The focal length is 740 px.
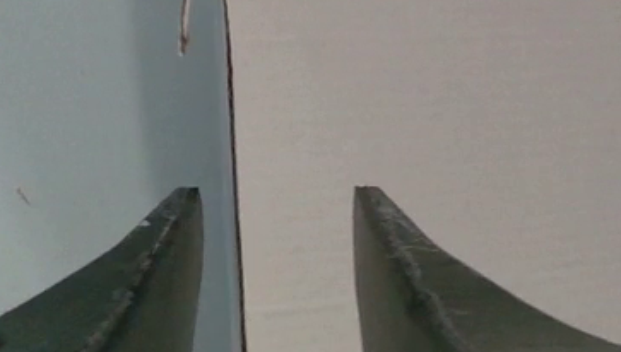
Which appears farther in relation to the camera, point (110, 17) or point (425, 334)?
point (110, 17)

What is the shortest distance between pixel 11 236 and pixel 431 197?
130 millimetres

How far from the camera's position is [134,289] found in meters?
0.093

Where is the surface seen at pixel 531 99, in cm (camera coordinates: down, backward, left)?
(-2.6, -24.7, -7.3)

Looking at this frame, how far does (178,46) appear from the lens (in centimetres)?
21.4

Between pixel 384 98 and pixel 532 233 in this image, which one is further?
pixel 532 233

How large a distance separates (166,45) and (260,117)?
0.035m

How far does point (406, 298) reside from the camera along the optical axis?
0.092 meters

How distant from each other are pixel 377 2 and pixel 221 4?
0.047 m

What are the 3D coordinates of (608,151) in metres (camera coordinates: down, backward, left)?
(-0.009, -0.262, -0.104)

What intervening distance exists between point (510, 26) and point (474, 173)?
49 mm

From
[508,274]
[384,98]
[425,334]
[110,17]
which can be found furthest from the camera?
[508,274]

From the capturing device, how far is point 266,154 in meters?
0.221

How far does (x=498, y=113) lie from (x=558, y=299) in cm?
7.1

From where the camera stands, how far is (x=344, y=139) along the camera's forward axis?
22.7 centimetres

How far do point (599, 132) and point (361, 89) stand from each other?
0.092 m

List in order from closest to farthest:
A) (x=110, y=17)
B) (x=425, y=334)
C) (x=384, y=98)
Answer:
(x=425, y=334) → (x=110, y=17) → (x=384, y=98)

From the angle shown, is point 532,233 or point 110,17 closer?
point 110,17

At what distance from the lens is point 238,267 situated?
0.230 meters

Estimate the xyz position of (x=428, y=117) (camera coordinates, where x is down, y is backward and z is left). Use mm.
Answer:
(-19, -235, -37)

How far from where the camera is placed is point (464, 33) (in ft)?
0.766

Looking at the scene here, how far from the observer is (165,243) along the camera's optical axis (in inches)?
4.29

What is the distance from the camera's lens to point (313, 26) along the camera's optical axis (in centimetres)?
21.8
